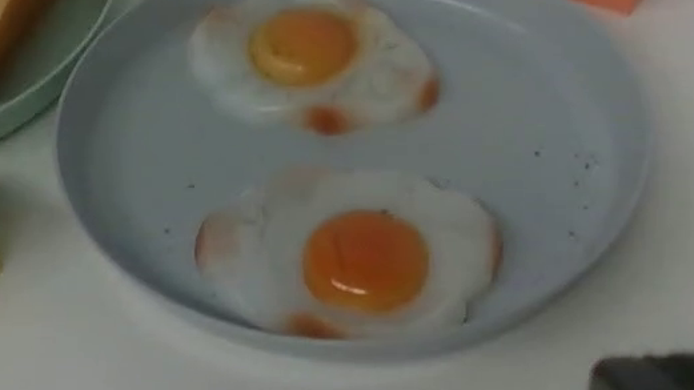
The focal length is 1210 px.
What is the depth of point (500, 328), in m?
0.331
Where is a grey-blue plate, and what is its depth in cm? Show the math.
Position in the image: (532, 136)
Edges: (58, 132), (647, 168)
Span in the image = sqrt((647 - 58)^2 + (168 - 132)^2) = 590 px
Actual span: about 18.4 cm
Depth = focal length * actual span / span in the image = 1210 * 18.4 / 590 = 37.7 cm
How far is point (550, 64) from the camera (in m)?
0.414
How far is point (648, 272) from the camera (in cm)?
35.5
